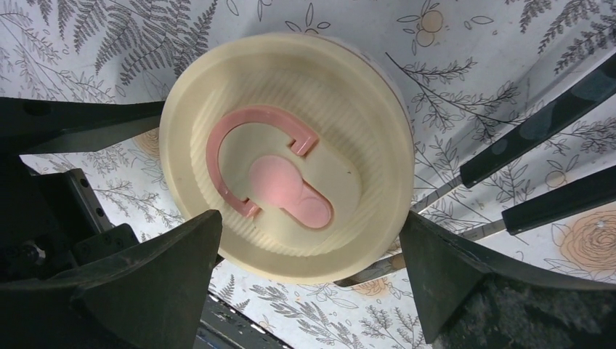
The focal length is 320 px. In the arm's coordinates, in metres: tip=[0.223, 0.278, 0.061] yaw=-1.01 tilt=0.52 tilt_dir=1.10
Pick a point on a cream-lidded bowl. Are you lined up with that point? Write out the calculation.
Cream-lidded bowl: pixel (285, 136)
Spot straight below the gripper: (309, 216)
Error right in the picture ≈ -0.007 m
Error up in the picture ≈ 0.042 m
Picture right, in the arm's axes = (cos(yaw), sin(yaw)) = (cos(-1.01), sin(-1.01)) = (0.532, -0.847)
Picture up, in the arm's axes = (-sin(yaw), cos(yaw)) = (0.847, 0.532)
Move = error right × picture right + error up × picture up = -0.007 × (0.532, -0.847) + 0.042 × (0.847, 0.532) = (0.032, 0.028) m
New position = tip + move = (0.223, 0.278) + (0.032, 0.028) = (0.255, 0.306) m
Length of the move = √(0.032² + 0.028²) = 0.043 m
Lined up (within 0.02 m)? 0.043 ≥ 0.02, so no
